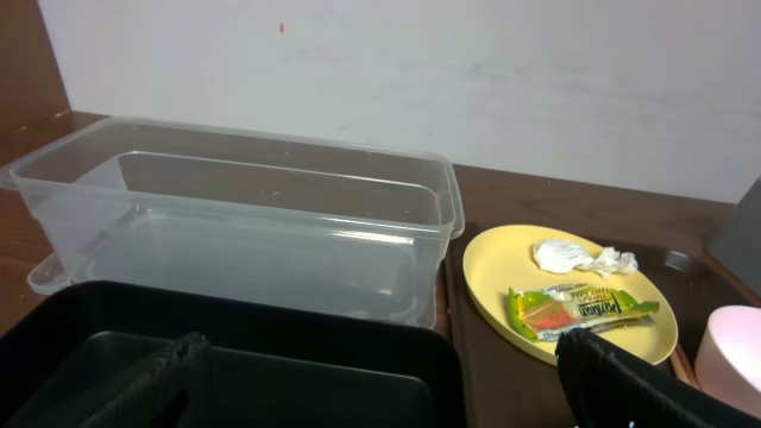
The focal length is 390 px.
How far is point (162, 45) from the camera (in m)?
0.57
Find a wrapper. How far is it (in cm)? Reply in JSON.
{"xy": [577, 312], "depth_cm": 34.1}
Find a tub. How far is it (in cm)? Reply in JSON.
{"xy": [239, 226], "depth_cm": 27.4}
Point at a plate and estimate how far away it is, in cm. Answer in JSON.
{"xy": [500, 268], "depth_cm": 38.8}
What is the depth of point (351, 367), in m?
0.28
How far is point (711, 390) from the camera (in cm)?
28.0
